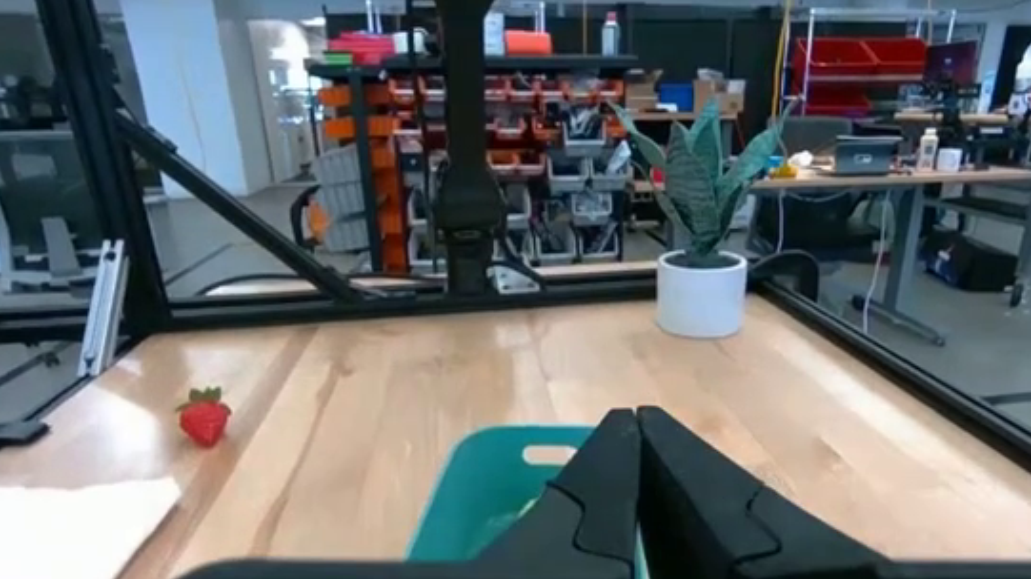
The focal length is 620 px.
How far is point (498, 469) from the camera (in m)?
0.36
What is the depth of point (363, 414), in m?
0.51
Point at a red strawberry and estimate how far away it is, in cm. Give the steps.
Location: (202, 412)
Edges: (189, 398), (223, 432)
Size in pixels = √((223 - 189)² + (432 - 398)²) = 48 px
True size ≈ 3.6 cm
Depth = focal length × true size / size in pixels = 620 × 3.6 / 48 = 46.5 cm
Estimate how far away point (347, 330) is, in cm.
69.1
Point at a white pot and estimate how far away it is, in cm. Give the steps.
Location: (698, 292)
Edges: (658, 295), (744, 295)
Size in pixels = 744 - 658 = 86 px
True size ≈ 9.0 cm
Depth = focal length × true size / size in pixels = 620 × 9.0 / 86 = 64.9 cm
